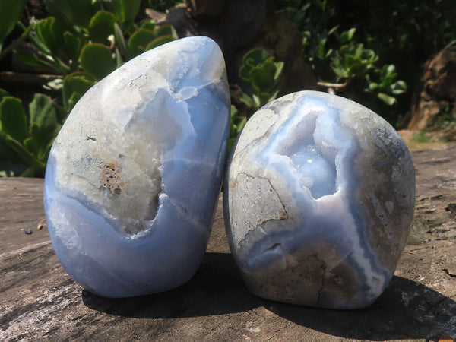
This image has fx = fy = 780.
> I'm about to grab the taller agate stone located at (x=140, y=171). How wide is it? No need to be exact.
Close to 87 mm.
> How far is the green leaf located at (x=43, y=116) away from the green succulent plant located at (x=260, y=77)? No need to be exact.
172 mm or so.
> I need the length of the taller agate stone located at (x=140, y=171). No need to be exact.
Looks like 138 mm.
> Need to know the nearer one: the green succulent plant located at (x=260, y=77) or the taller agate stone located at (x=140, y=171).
The taller agate stone sits closer.
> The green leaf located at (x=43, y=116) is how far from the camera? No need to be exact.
The camera is 577 mm from the green leaf located at (x=43, y=116).
